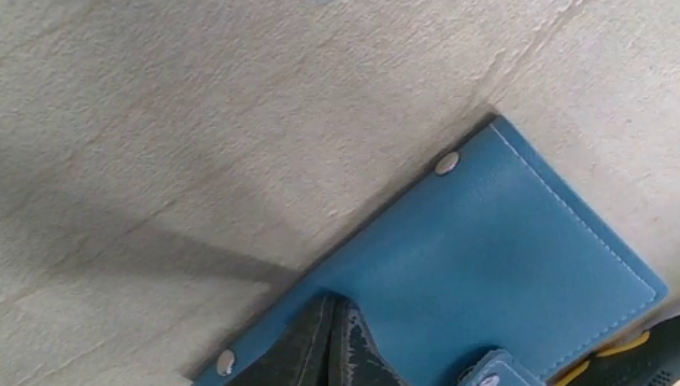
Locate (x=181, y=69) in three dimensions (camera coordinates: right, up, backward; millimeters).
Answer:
(-26, 20, -107)

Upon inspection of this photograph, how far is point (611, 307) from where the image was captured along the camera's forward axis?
162 millimetres

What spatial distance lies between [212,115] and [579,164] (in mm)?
99

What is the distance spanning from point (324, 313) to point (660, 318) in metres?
0.182

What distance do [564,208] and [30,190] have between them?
0.366 feet

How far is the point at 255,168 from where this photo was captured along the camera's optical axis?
127 millimetres

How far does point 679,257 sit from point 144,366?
0.183 meters

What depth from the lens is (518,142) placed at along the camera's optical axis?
0.452 ft

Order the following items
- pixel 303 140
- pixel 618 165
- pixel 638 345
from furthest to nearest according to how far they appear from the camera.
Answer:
pixel 638 345, pixel 618 165, pixel 303 140

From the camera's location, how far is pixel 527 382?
0.557ft

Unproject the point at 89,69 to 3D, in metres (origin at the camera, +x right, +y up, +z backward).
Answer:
(-0.039, 0.019, -0.102)

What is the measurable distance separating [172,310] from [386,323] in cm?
5.1

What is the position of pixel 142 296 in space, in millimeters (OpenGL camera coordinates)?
(-43, -23, -138)

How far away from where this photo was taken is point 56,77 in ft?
0.329

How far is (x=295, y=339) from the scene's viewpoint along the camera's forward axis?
4.44 inches

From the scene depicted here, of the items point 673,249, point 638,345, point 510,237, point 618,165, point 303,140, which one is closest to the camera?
point 303,140

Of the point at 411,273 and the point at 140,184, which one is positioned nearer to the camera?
the point at 140,184

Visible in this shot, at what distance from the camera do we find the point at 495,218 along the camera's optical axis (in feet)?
0.471

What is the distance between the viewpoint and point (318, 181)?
13.5 centimetres

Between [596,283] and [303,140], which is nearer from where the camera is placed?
[303,140]

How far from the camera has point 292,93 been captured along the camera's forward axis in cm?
11.8
